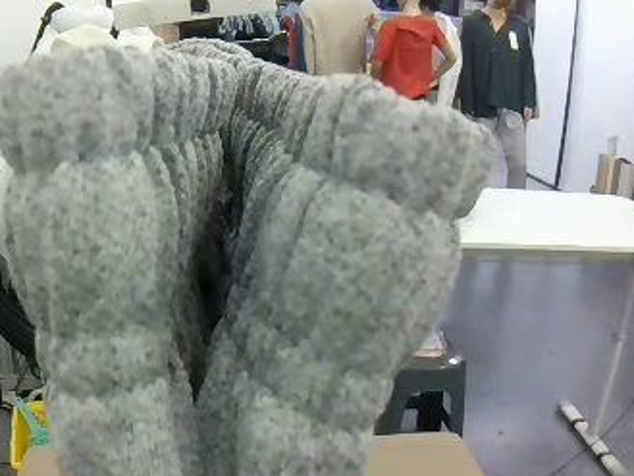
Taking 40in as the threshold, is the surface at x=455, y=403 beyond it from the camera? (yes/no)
yes
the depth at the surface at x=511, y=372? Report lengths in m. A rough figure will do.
2.83m
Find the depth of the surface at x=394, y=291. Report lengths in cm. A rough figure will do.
7cm
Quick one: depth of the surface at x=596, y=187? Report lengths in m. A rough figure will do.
4.74m
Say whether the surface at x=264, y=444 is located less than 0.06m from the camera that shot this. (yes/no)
no
